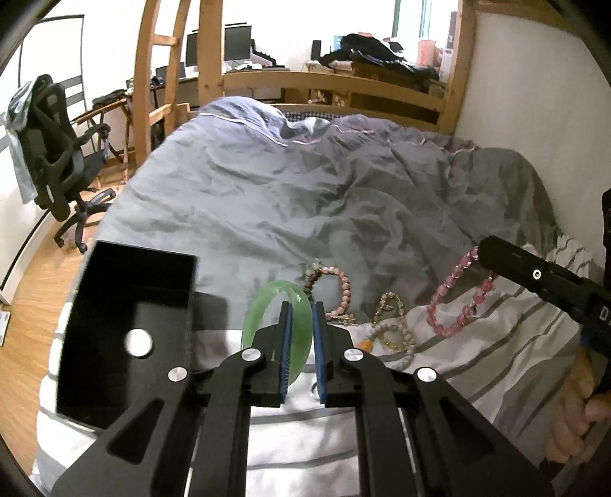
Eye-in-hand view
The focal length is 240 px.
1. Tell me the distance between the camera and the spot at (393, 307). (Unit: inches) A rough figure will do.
11
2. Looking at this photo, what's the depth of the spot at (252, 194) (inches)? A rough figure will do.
15
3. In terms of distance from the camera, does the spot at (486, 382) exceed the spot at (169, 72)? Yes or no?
no
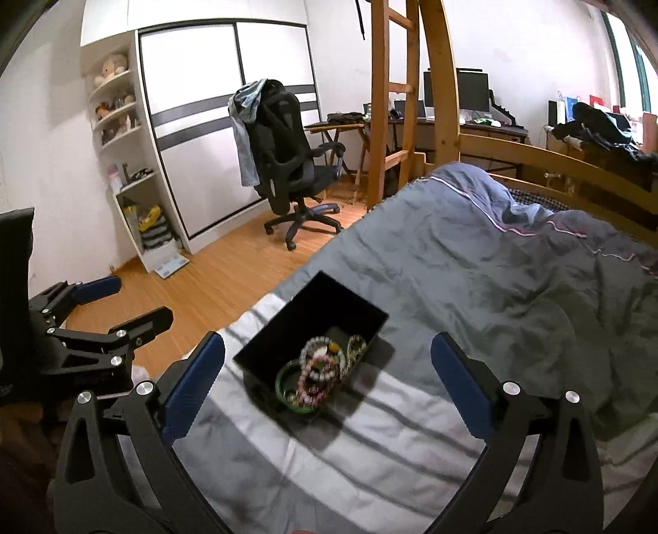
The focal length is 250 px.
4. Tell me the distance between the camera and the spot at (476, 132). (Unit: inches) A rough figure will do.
52
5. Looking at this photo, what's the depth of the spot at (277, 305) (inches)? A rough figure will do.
16
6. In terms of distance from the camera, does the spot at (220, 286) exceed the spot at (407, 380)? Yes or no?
yes
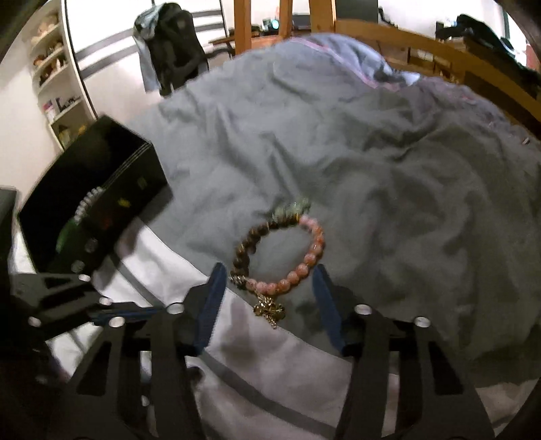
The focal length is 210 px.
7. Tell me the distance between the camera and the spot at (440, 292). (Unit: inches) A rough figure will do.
4
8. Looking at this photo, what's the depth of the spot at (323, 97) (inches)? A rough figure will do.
10
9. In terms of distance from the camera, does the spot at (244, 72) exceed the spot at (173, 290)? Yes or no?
yes
